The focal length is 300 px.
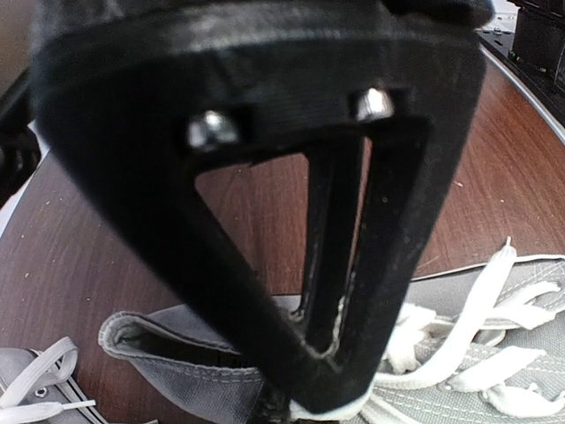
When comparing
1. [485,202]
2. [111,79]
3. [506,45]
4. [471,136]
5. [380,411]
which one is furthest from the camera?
[506,45]

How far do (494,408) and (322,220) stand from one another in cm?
8.5

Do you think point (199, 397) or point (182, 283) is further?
point (199, 397)

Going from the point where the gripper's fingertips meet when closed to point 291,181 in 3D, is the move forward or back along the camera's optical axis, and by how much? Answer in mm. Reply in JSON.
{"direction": "forward", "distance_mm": 120}

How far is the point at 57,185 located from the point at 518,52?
0.595 metres

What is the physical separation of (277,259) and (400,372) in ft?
0.361

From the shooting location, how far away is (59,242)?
25.1 cm

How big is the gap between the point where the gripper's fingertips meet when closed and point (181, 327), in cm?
5.7

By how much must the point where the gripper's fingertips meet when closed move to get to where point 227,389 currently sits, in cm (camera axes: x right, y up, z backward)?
(-2.4, -0.9, -0.2)

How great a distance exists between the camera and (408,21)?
0.101 feet

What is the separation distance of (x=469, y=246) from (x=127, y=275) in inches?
9.28

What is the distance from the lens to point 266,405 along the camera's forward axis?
0.076 metres

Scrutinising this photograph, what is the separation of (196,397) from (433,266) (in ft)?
0.445

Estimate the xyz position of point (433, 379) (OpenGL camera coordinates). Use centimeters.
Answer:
(4.3, -4.7, -7.3)

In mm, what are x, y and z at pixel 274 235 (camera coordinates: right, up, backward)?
(-10, -9, -190)

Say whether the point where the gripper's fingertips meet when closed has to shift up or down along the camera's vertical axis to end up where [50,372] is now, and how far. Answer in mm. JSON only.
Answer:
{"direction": "down", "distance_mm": 46}

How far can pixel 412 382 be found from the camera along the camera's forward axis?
7.5cm

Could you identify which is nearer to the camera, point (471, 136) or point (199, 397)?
point (199, 397)

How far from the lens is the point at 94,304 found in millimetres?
194

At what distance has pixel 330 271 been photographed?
0.082 meters

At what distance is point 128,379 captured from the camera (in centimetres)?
15.3

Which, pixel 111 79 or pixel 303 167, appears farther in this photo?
pixel 303 167

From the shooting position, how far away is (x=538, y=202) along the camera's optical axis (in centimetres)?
15.2

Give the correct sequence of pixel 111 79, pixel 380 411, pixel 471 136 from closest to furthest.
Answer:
1. pixel 111 79
2. pixel 380 411
3. pixel 471 136

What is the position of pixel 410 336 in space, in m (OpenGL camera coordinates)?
(0.039, -0.037, -0.085)

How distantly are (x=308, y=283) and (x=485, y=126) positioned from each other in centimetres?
21.8

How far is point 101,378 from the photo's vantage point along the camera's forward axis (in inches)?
6.15
